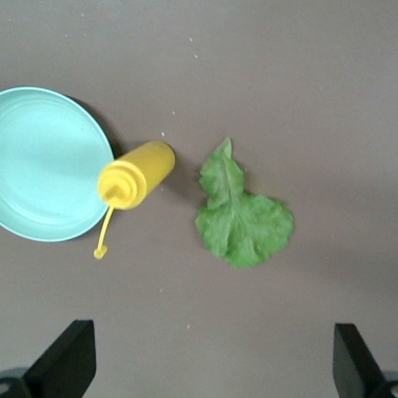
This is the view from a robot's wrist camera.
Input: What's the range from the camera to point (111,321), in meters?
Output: 0.616 m
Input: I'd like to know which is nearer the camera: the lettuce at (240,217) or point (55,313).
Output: The lettuce at (240,217)
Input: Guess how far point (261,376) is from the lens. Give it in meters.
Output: 0.602 m
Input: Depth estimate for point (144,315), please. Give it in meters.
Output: 0.604 m
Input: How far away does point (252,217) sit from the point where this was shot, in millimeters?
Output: 522 mm
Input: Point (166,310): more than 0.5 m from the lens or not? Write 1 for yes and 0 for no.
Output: 1
